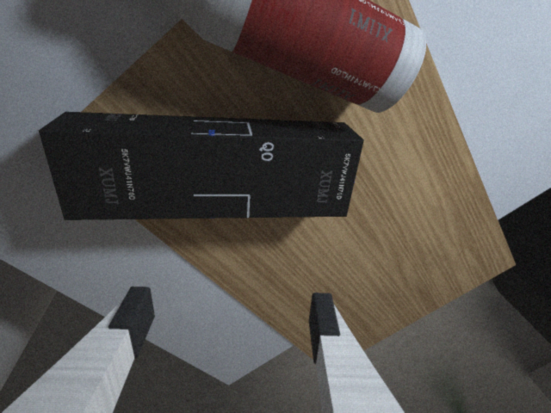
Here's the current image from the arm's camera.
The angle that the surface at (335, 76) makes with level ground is 36°.
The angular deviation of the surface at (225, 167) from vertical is 90°.
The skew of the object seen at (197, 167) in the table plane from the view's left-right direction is 5°.
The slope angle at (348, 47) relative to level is 1°.
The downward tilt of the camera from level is 58°.
